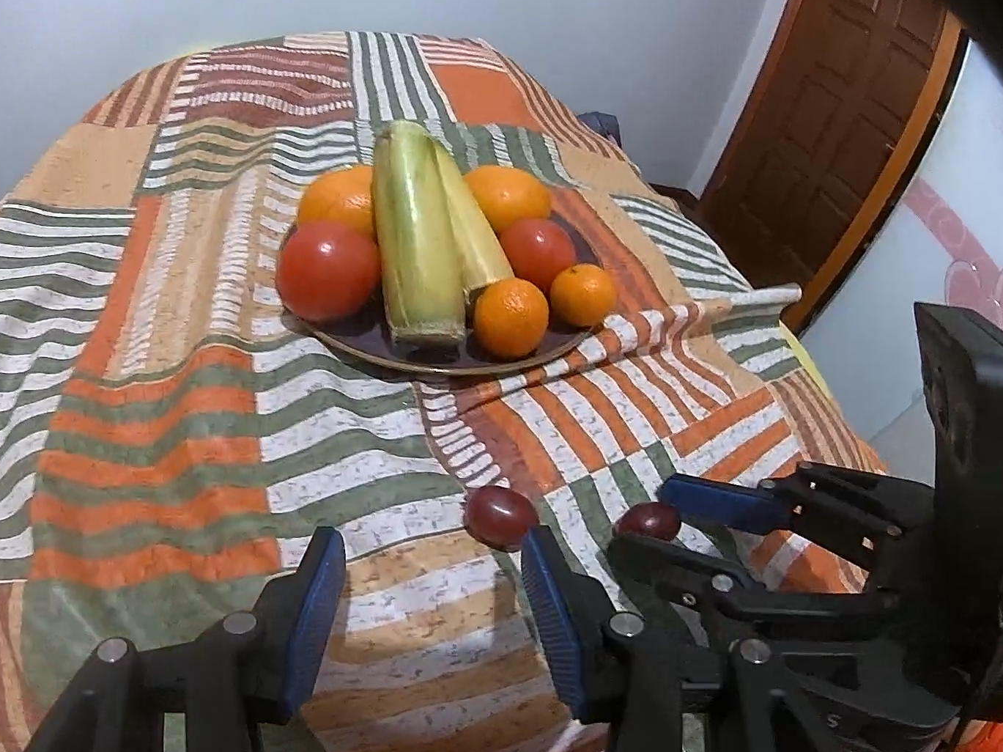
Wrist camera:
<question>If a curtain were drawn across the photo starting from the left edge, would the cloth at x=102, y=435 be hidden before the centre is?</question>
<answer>Yes</answer>
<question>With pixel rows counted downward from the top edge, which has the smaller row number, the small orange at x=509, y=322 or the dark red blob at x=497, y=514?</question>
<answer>The small orange</answer>
